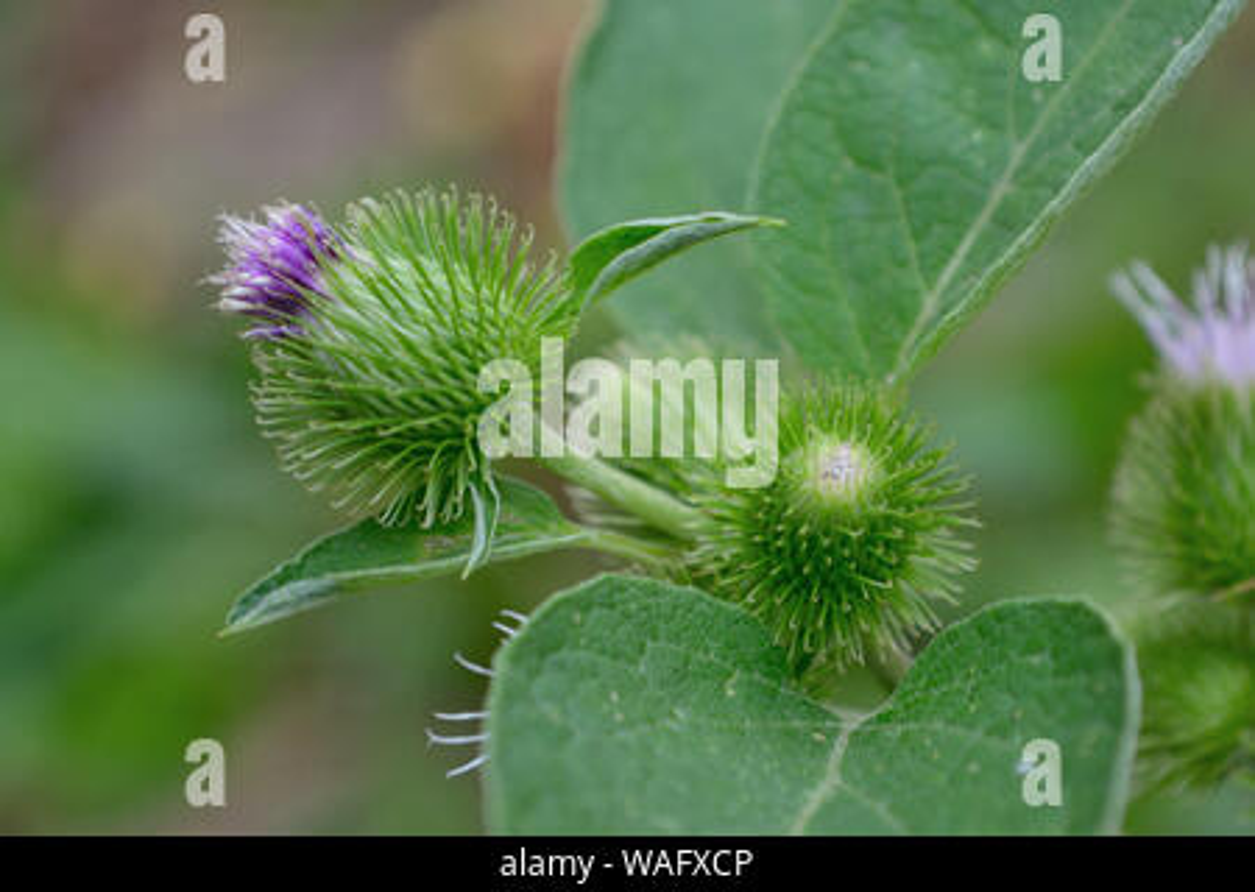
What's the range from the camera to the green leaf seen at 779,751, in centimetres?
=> about 14.3 cm
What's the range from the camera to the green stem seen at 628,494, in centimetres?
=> about 16.3 cm
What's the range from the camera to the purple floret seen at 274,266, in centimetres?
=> about 15.5 cm
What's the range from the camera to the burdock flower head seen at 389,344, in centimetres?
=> about 15.4 cm
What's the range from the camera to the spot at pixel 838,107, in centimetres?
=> about 16.7 cm
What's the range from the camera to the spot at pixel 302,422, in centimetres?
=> about 15.7 cm
